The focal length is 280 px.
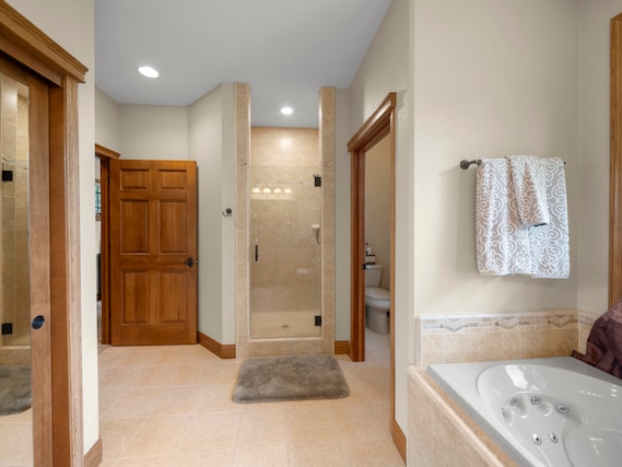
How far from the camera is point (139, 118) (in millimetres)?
2985

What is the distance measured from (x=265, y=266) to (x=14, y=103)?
2.03 metres

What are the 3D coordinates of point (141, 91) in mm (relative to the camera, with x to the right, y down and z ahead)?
(-1701, -1419, 2712)

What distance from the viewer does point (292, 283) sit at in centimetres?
280

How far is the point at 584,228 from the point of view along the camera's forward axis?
151cm

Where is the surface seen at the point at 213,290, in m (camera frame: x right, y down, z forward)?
(-0.99, 0.57, 2.77)

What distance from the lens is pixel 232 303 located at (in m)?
2.66

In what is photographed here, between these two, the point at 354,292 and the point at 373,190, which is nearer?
the point at 354,292

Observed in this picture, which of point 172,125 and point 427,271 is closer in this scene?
point 427,271

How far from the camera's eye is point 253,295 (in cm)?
274

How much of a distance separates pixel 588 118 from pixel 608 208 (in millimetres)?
464

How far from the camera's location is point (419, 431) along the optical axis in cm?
129

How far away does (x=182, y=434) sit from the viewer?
165 cm

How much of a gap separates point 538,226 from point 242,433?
197cm

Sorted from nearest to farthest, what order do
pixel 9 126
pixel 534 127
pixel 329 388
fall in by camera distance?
pixel 9 126
pixel 534 127
pixel 329 388

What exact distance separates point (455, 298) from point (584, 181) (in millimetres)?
897

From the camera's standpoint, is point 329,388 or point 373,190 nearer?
point 329,388

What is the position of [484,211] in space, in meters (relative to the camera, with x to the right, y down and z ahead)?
(0.81, -0.10, 1.36)

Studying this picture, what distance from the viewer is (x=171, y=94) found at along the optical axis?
110 inches

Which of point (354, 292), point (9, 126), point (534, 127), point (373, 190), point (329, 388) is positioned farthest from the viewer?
point (373, 190)

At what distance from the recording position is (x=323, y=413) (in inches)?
74.1

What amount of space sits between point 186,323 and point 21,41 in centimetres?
255

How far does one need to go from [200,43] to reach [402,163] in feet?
5.77
